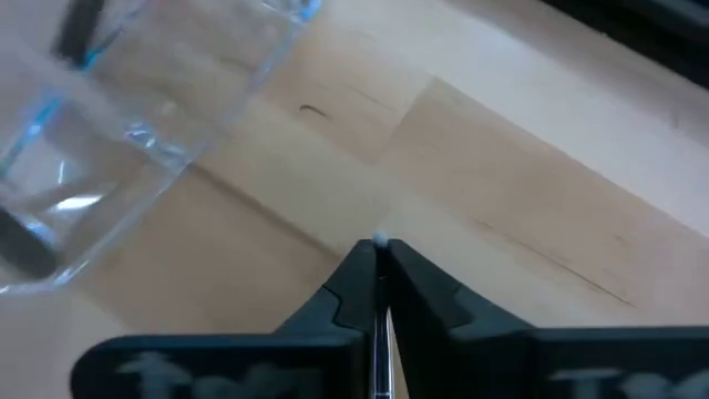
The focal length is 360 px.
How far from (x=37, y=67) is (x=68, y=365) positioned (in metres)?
0.11

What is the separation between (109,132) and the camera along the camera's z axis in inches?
5.12

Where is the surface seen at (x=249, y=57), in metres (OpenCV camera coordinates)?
(-0.039, -0.053, 0.136)

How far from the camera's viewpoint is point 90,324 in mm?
116

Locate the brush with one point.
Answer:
(380, 239)

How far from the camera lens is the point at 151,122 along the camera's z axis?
13.1 cm

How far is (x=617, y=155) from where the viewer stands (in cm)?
12.8

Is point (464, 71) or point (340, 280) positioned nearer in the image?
point (340, 280)

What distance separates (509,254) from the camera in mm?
121

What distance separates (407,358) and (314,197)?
6.1 centimetres

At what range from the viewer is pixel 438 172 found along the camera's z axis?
127mm

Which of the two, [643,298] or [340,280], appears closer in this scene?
[340,280]

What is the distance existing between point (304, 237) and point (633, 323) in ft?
0.37

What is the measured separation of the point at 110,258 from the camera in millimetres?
120

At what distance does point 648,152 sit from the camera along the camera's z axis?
129mm

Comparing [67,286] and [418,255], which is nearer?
[418,255]

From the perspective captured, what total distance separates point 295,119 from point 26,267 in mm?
103

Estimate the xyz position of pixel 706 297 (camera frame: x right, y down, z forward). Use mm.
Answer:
(118, 34, 119)
